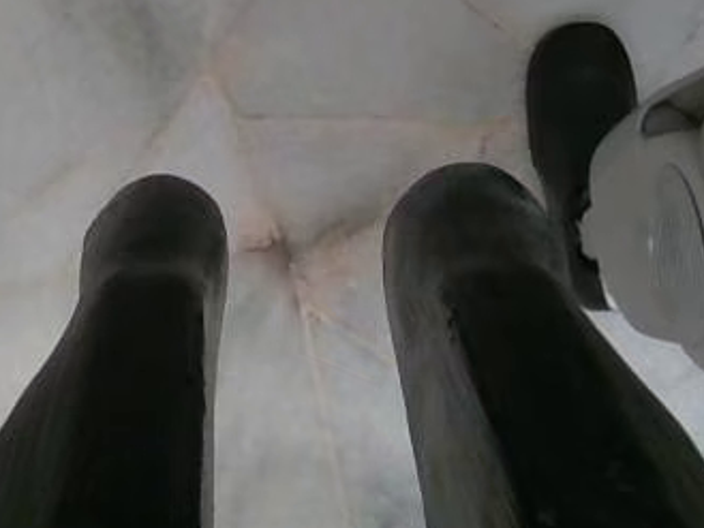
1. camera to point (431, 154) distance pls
0.608 m
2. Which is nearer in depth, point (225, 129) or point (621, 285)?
point (621, 285)
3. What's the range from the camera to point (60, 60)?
0.590 m
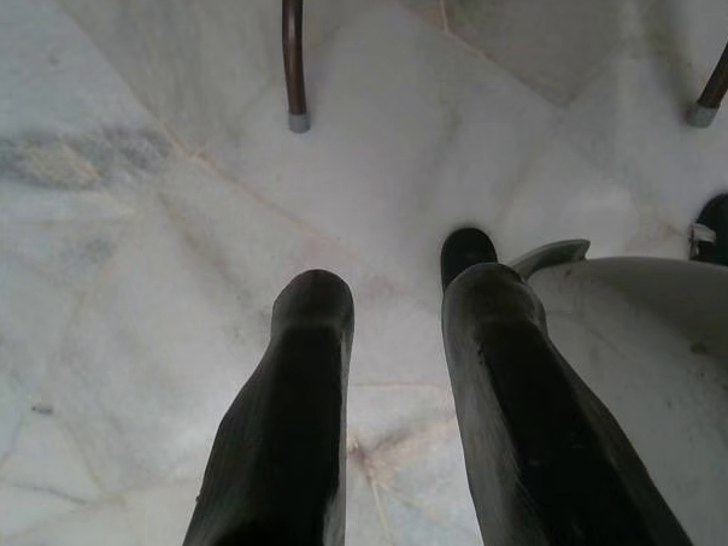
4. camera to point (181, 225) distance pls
0.622 m
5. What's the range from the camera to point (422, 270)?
0.604 m
